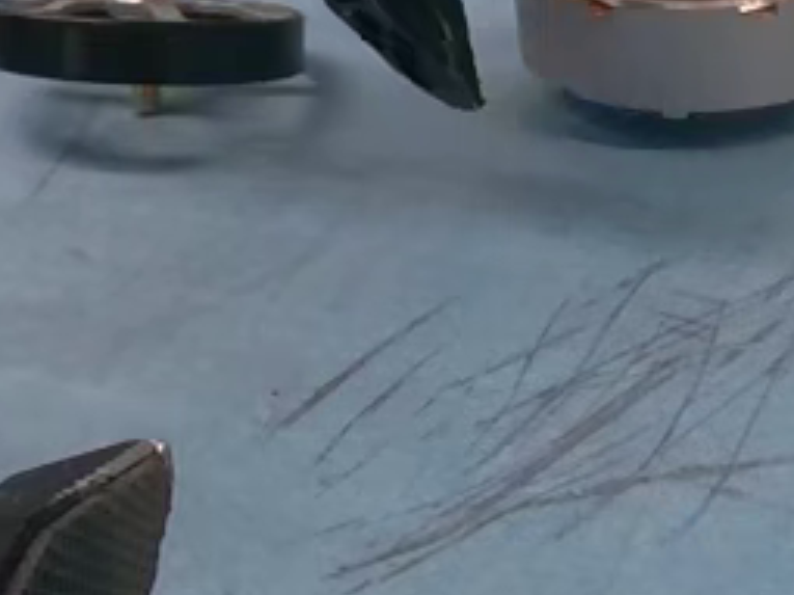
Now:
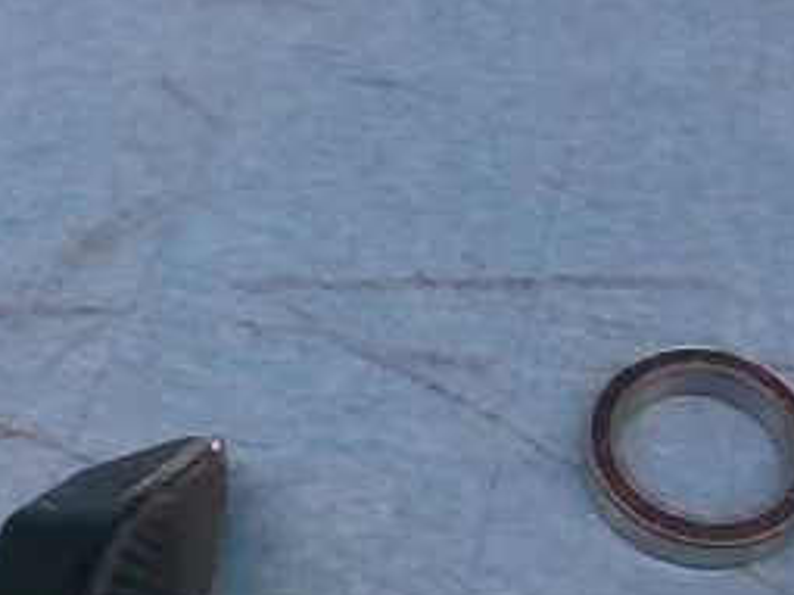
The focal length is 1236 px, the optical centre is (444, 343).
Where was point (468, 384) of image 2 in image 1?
out of view
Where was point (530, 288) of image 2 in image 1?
out of view
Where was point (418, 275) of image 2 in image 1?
out of view
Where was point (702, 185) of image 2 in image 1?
out of view
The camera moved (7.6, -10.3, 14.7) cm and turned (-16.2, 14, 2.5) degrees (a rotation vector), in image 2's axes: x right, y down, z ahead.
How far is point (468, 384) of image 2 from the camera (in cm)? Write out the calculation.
Same point in image 1: out of view, so can't triangulate
Depth ≈ 11.8 cm
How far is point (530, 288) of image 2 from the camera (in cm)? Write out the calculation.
Same point in image 1: out of view, so can't triangulate
Depth ≈ 12.6 cm
